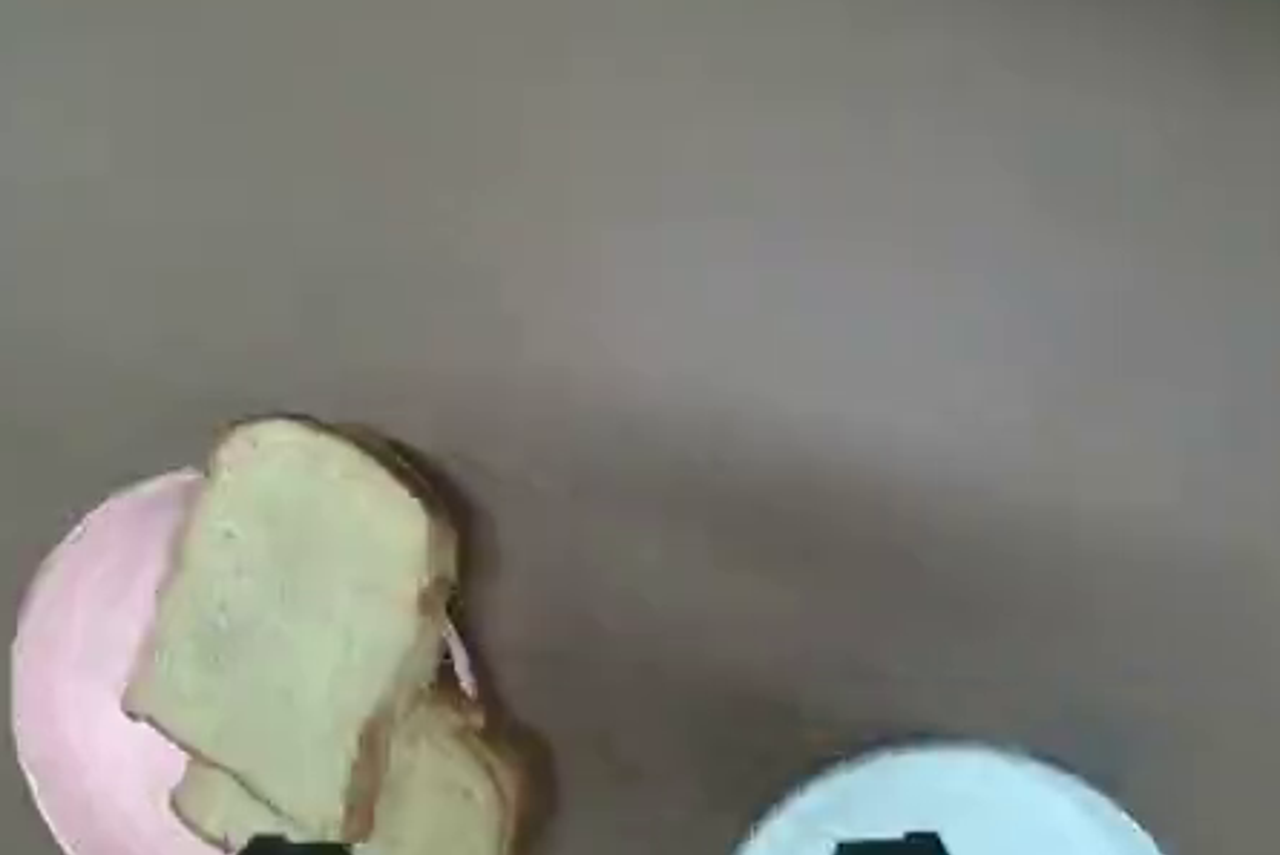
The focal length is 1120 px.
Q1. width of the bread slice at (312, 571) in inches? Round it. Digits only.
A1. 4

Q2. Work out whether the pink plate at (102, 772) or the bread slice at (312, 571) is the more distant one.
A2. pink plate

